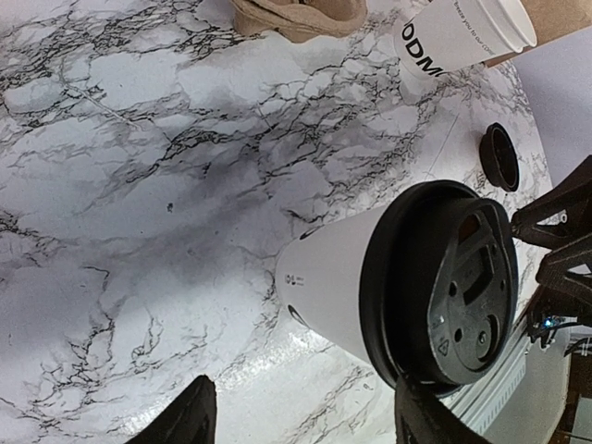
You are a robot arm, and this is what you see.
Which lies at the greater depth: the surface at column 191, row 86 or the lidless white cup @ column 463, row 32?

lidless white cup @ column 463, row 32

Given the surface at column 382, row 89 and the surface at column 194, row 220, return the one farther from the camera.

surface at column 382, row 89

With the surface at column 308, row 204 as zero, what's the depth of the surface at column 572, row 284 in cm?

-9.5

